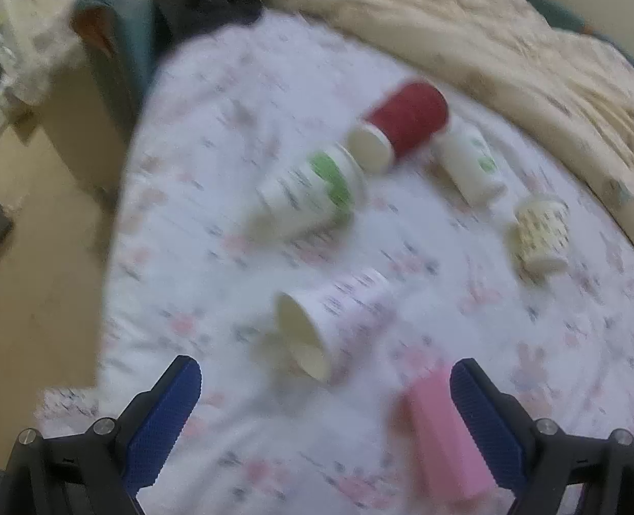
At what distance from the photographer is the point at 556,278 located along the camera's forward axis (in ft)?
0.97

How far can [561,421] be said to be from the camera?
198 millimetres

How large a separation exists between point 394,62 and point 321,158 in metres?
0.40

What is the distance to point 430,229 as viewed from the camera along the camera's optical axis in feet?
1.03

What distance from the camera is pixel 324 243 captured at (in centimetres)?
29.8

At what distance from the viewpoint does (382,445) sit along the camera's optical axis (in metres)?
0.20

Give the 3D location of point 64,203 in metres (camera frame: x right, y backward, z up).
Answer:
(-0.980, -0.916, 0.224)

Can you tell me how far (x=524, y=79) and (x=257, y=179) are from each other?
49.0cm

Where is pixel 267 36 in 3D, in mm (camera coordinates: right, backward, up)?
(-104, -524, 454)

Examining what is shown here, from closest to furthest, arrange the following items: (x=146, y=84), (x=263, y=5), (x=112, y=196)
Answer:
(x=146, y=84), (x=263, y=5), (x=112, y=196)

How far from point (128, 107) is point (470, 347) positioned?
1.849 ft

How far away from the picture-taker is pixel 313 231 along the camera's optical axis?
0.30 meters

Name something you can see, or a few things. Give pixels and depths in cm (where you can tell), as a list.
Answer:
- pink cup (445, 447)
- floral cup (333, 322): 19.3 cm

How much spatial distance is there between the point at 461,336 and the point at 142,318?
278 mm

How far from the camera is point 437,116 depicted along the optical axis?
1.115 ft

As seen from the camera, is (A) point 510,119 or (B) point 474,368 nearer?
(B) point 474,368

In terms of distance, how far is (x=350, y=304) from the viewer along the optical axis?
0.20m

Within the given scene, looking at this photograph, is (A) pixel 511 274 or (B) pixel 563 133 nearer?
(A) pixel 511 274
